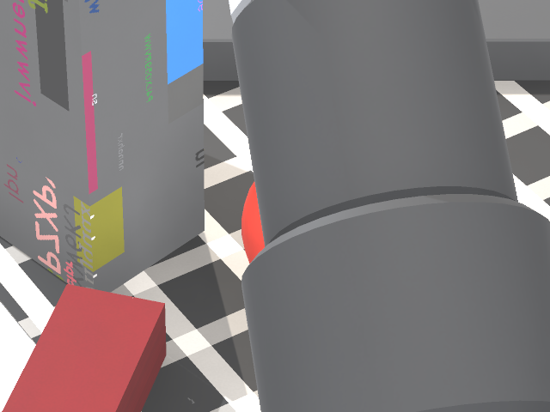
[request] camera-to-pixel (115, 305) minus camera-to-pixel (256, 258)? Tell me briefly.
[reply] Looks like 336 mm.
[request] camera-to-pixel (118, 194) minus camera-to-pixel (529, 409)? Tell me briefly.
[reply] Looks like 376 mm.
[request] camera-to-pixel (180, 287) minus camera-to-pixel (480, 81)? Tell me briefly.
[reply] Looks like 370 mm.
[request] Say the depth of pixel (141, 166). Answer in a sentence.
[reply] Its depth is about 806 mm.
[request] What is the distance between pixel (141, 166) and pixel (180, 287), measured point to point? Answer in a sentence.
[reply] That's roughly 54 mm.
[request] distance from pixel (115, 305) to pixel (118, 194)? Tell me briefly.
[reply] Straight line: 43 mm.
